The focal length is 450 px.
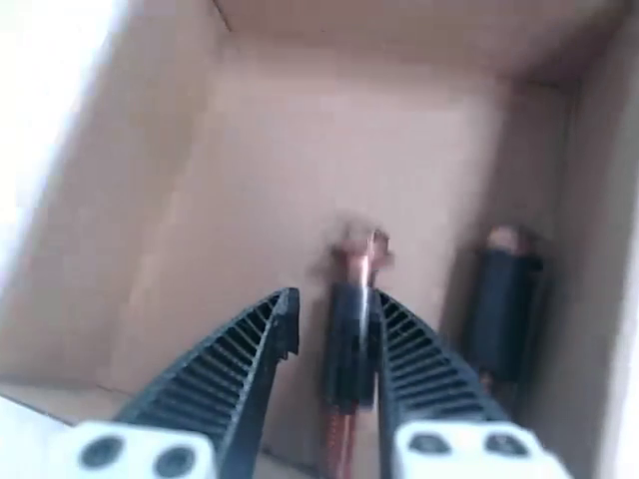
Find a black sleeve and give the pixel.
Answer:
[349, 334]

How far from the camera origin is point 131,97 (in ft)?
0.56

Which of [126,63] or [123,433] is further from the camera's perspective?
[126,63]

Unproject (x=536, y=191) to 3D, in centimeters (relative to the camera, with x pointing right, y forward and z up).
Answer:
(8.1, 17.5, 1.9)

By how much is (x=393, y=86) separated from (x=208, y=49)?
85mm

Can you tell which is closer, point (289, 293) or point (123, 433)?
point (123, 433)

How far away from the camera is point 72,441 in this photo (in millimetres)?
76

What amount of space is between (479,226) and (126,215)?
139 mm

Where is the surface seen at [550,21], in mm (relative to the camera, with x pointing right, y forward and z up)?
(77, 155, 75)

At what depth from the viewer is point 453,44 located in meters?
0.18

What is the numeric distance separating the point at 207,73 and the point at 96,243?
0.298 ft

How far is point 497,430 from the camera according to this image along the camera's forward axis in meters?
0.08

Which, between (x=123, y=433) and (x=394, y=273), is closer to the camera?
(x=123, y=433)

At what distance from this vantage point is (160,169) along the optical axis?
0.626 ft

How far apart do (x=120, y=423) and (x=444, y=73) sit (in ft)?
0.58

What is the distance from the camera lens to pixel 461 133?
0.19m

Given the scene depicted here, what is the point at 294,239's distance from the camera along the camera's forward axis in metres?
0.18

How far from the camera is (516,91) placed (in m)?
0.19
